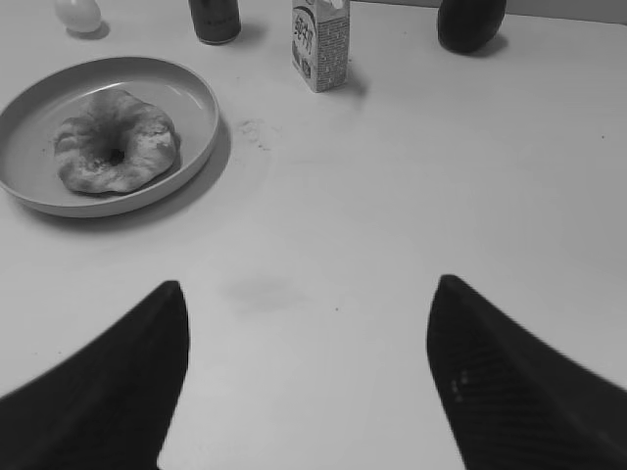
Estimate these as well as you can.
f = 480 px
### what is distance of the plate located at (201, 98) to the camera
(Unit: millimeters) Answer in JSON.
{"result_mm": 485}

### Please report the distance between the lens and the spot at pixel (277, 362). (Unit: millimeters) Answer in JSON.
{"result_mm": 331}

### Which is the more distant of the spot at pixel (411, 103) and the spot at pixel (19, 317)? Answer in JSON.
{"result": "spot at pixel (411, 103)"}

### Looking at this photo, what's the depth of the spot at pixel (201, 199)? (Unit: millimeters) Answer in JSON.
{"result_mm": 423}

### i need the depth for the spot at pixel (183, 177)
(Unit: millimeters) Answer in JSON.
{"result_mm": 409}

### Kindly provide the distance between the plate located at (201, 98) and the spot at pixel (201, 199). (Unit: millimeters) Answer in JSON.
{"result_mm": 122}

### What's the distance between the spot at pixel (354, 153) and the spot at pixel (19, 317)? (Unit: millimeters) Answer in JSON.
{"result_mm": 305}

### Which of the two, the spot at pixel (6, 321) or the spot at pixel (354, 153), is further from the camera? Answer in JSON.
{"result": "spot at pixel (354, 153)"}

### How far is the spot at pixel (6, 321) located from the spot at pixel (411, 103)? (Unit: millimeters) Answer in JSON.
{"result_mm": 405}

